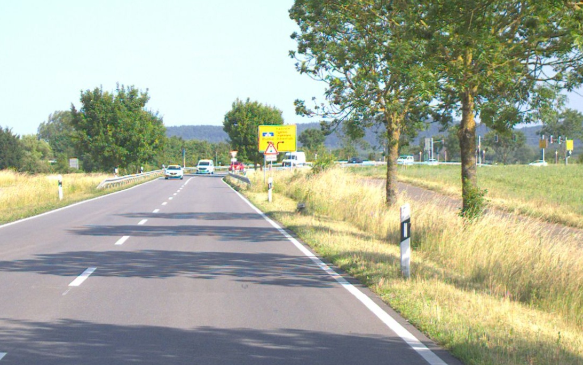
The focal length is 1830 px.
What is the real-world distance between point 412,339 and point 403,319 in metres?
1.83

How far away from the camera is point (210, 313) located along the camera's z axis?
18200 millimetres

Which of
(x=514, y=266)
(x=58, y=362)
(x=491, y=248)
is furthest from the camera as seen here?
(x=491, y=248)

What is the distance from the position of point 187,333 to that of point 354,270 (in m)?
9.67

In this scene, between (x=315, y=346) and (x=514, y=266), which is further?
(x=514, y=266)

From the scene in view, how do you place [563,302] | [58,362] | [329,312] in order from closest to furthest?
1. [58,362]
2. [329,312]
3. [563,302]

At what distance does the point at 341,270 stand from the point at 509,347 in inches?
440

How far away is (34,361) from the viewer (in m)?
13.9

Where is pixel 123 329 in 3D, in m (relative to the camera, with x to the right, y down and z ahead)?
(-1.53, 1.33, 16.58)

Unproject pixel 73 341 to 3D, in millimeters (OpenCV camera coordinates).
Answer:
(-1852, 1339, 15498)

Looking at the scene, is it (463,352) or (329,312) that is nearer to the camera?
(463,352)

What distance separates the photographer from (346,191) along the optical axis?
2631 inches

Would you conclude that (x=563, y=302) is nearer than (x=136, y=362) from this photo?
No

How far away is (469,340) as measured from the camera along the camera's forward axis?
15.3m

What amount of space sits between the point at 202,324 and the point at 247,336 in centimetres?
126

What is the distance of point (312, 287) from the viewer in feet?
72.8

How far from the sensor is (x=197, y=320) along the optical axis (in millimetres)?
17548

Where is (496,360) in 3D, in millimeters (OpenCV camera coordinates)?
(1535, 1322, 13737)

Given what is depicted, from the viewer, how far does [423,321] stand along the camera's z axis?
57.7 feet

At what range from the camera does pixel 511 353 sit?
47.1ft

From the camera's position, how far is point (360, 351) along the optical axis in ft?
48.6

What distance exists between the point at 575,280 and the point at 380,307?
18.8 ft

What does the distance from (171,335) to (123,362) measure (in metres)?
2.09
